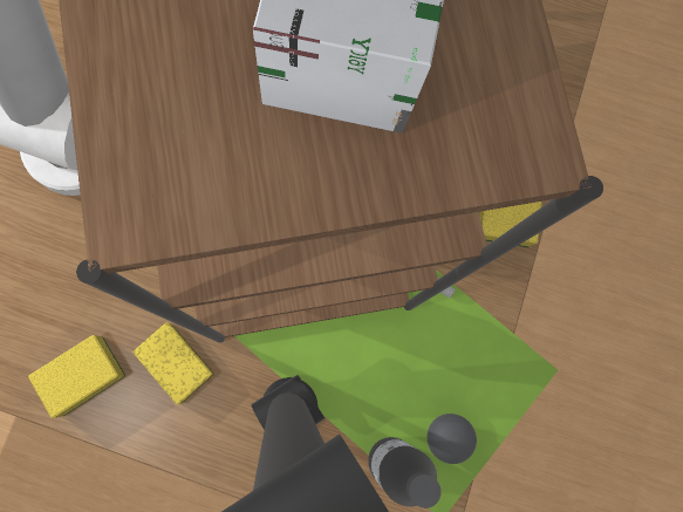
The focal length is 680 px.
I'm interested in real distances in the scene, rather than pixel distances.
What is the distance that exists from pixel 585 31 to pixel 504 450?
97.6cm

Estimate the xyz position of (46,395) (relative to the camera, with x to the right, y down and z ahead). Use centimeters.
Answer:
(-36.6, 17.3, 82.4)

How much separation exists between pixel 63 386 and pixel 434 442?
1.510ft

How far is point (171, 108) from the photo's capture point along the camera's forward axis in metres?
0.34

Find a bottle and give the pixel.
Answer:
[404,473]

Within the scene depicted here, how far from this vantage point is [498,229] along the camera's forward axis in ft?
2.97

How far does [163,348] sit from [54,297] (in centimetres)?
17.1

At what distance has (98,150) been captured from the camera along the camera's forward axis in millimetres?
336

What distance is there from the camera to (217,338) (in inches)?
32.23

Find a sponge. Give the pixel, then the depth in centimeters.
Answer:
(173, 363), 85.3 centimeters

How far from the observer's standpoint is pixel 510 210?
0.91m

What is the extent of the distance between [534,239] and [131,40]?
0.67 metres

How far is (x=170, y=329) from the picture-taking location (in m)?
0.86

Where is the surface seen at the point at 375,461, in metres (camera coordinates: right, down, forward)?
(0.039, 0.239, 0.804)

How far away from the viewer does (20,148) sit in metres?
0.78

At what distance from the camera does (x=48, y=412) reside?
82.2cm

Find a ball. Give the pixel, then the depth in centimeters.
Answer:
(451,438), 82.8 centimeters
